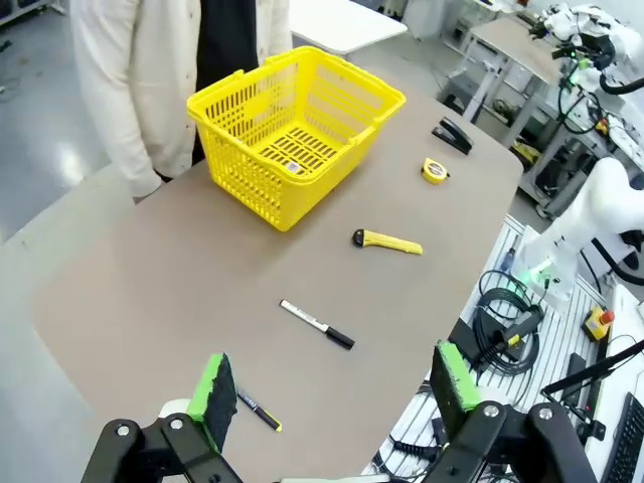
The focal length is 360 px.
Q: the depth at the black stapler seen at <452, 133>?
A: It's 918 mm away.
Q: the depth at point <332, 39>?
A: It's 1148 mm away.
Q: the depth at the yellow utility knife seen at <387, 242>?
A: It's 694 mm away.
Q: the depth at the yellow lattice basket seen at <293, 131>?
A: It's 809 mm away.
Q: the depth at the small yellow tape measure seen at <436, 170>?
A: It's 838 mm away.
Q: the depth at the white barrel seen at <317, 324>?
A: It's 579 mm away.
